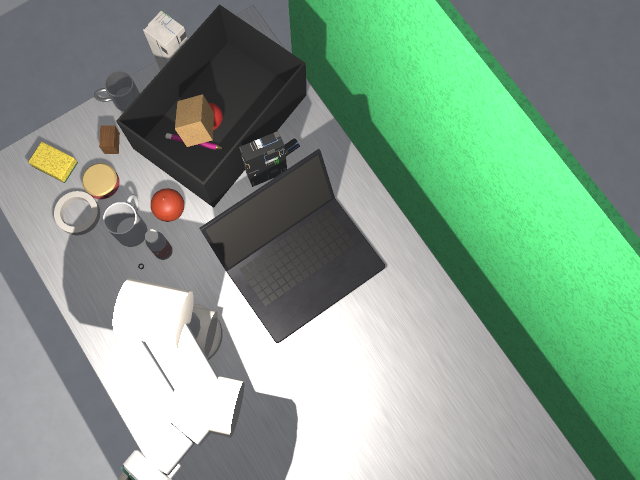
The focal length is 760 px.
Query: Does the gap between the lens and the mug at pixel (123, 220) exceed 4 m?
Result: no
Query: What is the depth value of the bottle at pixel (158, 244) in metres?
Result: 1.74
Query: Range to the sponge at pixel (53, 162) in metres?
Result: 1.87
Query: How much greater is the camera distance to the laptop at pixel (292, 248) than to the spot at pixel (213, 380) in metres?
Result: 0.41
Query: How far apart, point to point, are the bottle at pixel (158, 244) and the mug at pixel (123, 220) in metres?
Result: 0.18
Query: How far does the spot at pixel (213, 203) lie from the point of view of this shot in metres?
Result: 1.85
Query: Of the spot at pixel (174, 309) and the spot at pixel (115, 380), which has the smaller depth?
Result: spot at pixel (174, 309)
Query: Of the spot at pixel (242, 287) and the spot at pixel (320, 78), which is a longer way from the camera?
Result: spot at pixel (320, 78)
